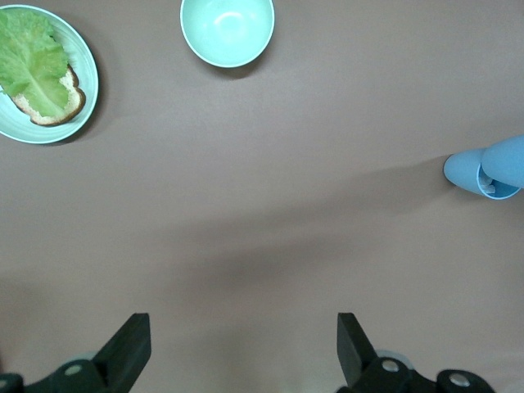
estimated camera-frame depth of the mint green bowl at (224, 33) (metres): 0.500
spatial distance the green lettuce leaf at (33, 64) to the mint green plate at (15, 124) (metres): 0.103
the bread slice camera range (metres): 0.498
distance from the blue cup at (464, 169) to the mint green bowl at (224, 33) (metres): 0.436
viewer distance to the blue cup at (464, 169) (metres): 0.496
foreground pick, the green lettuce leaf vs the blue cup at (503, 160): blue cup
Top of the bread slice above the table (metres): 0.020
